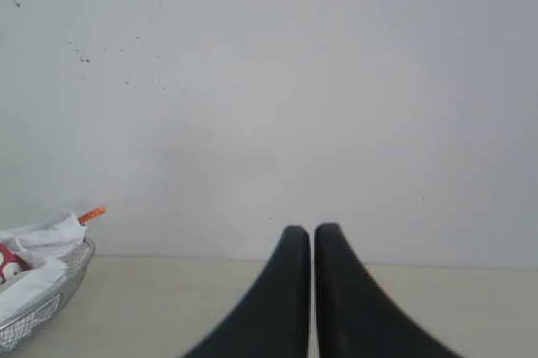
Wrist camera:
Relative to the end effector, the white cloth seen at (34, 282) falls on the left.
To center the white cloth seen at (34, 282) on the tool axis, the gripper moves 0.230m left and 0.190m down.
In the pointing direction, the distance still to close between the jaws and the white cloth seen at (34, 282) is 0.241m.
